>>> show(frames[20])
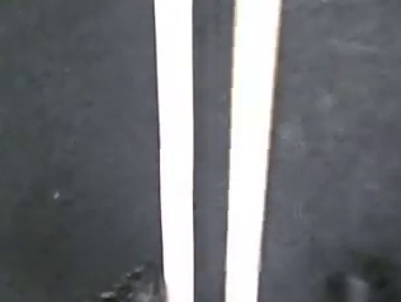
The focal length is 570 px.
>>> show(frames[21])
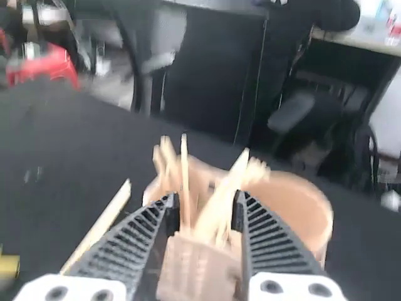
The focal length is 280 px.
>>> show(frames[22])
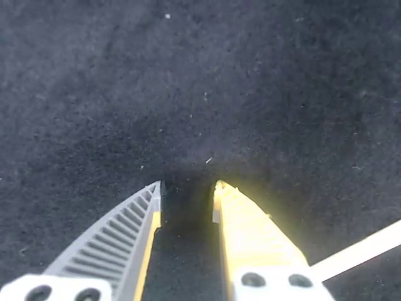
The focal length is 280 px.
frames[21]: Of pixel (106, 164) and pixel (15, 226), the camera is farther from pixel (106, 164).
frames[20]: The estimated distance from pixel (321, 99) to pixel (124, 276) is 5 cm.
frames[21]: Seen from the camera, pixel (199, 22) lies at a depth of 64 cm.
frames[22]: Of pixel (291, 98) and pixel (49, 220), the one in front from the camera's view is pixel (291, 98).
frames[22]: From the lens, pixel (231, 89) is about 11 cm away.
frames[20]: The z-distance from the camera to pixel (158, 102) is 11 cm.
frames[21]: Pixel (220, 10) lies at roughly 61 cm from the camera.
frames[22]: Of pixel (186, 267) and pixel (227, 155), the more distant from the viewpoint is pixel (186, 267).
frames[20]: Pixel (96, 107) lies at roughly 11 cm from the camera.
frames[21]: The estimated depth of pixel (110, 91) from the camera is 173 cm.
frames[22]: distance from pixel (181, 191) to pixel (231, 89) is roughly 5 cm
